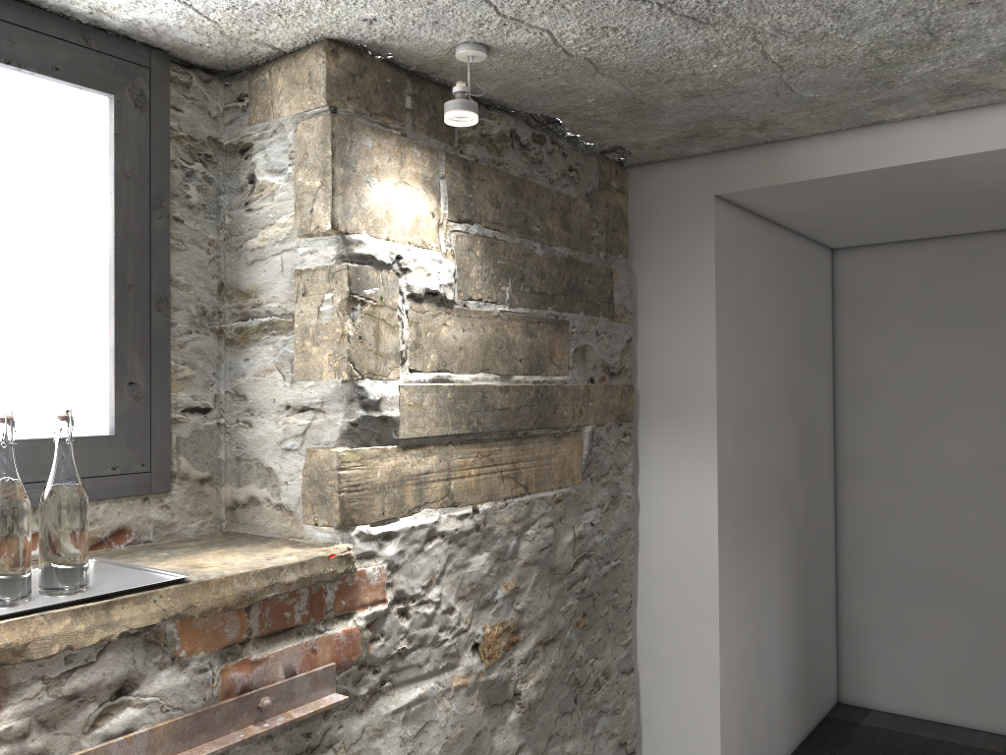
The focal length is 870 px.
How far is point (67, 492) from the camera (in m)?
1.387
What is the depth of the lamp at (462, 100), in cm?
191.1
